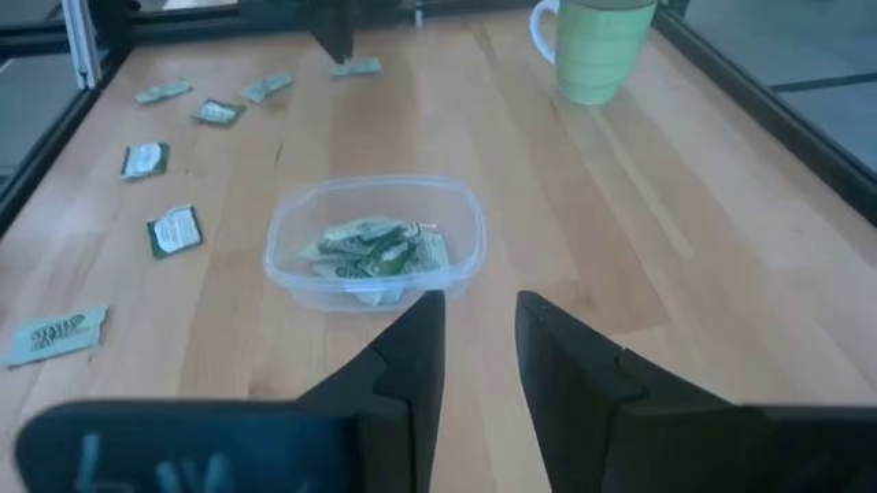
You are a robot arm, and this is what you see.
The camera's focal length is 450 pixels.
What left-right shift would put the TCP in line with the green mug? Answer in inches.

5.4 inches right

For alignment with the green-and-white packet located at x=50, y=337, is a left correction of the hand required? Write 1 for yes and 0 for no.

1

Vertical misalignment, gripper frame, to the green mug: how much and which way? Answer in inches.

3.9 inches up

